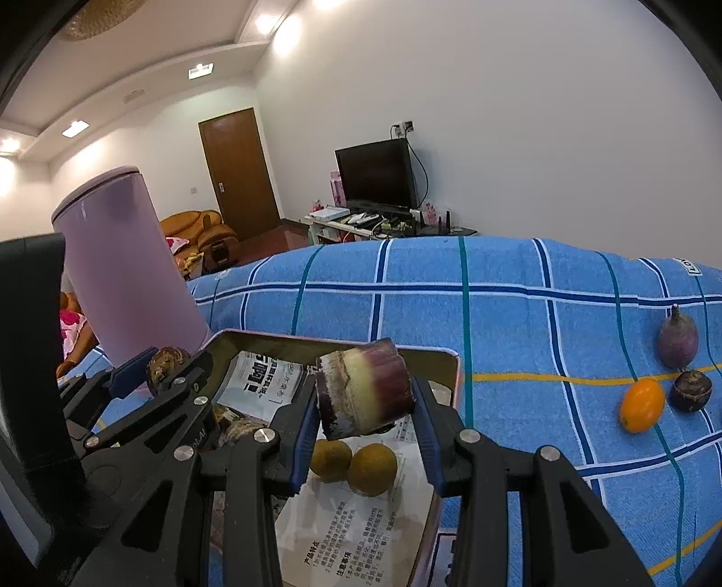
which is deeper the surface at (233,293) or the surface at (334,512)
=> surface at (233,293)
which is deeper the surface at (294,356) or the surface at (168,397)
=> surface at (294,356)
which is deeper the surface at (243,455) or the surface at (143,296)
=> surface at (143,296)
Please report the distance between the lens and the surface at (517,247). Answer in inches. Round it. Just the number.
=> 9
How distant is the surface at (243,455) from the surface at (334,512)? Answer in inches. Round it. Just the number.
=> 4
Please give distance of the surface at (517,247) from the surface at (143,296). Answer in inches. Round it. Just the number.
=> 14
